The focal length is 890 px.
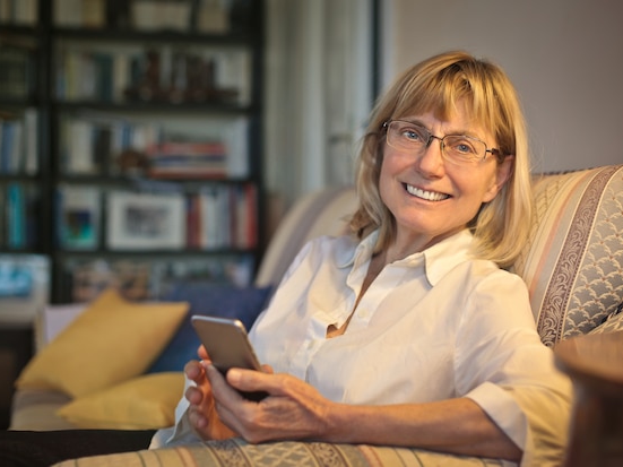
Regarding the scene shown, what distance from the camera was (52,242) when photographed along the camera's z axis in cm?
427

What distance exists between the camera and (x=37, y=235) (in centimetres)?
425

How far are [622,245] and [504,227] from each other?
0.24 metres

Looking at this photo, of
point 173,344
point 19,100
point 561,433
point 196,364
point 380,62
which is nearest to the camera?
point 561,433

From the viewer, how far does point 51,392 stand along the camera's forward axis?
250 cm

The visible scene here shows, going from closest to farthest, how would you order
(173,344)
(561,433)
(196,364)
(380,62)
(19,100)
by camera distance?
(561,433) → (196,364) → (173,344) → (380,62) → (19,100)

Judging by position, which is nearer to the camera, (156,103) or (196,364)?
(196,364)

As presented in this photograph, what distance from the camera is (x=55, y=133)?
169 inches

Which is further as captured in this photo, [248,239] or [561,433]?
[248,239]

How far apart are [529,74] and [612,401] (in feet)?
4.46

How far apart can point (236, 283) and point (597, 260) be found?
3215 mm

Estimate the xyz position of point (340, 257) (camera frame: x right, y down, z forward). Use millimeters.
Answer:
(54, 44, 1641)

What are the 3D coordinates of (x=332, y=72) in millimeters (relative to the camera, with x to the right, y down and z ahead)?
(92, -688, 3807)

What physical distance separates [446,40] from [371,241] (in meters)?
1.18

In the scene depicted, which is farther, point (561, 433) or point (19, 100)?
point (19, 100)

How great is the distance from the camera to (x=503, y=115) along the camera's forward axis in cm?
145

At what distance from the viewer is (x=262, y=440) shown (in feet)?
3.69

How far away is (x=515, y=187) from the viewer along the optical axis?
1.43 meters

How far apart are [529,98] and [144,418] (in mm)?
1090

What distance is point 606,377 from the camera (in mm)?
702

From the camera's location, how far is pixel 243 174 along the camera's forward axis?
4373mm

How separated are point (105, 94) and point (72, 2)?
0.56 m

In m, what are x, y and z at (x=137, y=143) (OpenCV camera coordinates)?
(-0.85, -0.44, 4.32)
